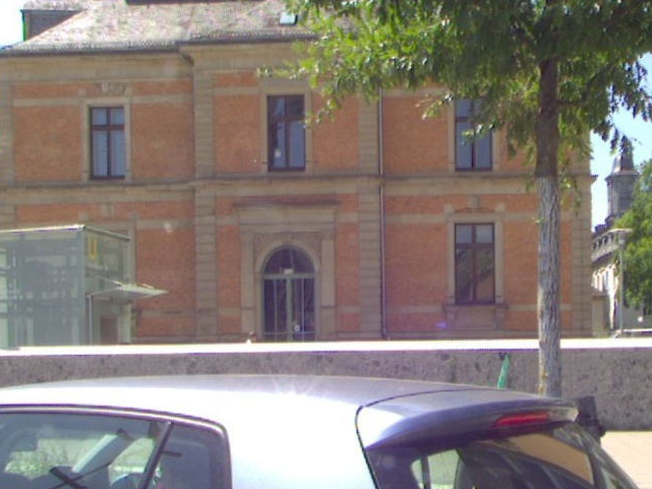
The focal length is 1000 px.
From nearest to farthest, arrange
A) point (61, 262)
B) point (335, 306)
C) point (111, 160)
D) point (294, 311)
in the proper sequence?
point (61, 262) → point (335, 306) → point (111, 160) → point (294, 311)

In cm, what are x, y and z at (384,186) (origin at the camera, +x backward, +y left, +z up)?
(-3358, -195, 180)

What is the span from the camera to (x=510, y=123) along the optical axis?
5.42 m

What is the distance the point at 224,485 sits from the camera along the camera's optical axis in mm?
2988

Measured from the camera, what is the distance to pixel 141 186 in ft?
112

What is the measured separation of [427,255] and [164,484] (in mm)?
30233

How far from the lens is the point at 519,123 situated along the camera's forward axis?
5084 millimetres

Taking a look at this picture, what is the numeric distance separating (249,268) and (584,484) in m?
30.3

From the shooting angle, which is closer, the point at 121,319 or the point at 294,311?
the point at 121,319

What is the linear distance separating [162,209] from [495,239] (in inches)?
441

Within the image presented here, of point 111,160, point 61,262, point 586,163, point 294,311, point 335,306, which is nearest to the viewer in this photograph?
point 586,163

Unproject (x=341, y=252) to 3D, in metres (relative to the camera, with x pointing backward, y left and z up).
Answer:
(-32.82, -0.49, -0.29)

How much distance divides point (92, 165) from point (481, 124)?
30304 millimetres

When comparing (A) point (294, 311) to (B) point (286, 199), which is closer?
(B) point (286, 199)

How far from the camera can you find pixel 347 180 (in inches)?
1293

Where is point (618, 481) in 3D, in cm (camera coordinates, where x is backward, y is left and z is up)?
(-247, -74, -58)

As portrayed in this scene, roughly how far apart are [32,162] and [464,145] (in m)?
31.7

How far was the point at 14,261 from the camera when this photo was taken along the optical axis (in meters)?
25.2

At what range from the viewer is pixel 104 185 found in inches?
1356

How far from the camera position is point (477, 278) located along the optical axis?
33.5m

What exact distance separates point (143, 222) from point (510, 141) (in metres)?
30.1

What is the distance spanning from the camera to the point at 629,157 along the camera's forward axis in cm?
536

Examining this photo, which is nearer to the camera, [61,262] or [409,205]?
[61,262]
